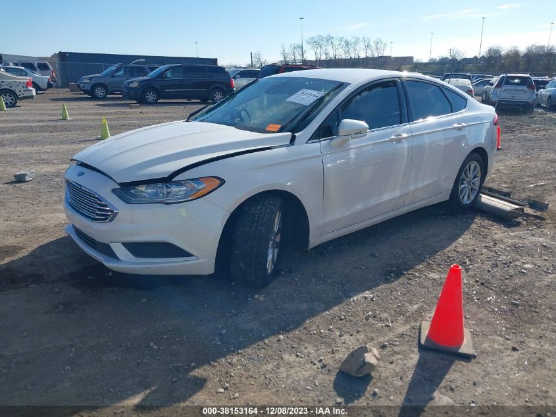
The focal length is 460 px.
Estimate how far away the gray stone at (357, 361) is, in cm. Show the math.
Edge pixels: (341, 362), (378, 362)
True span: about 22.4 cm
Apparent span = 378 - 341 = 37 px
Depth = focal length * true span / apparent span = 460 * 22.4 / 37 = 278.5 cm
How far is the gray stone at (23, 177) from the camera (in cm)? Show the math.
Edge pixels: (13, 176), (33, 176)
True span: about 29.7 cm
Apparent span = 33 - 13 = 20 px
Depth = focal length * true span / apparent span = 460 * 29.7 / 20 = 683.1 cm
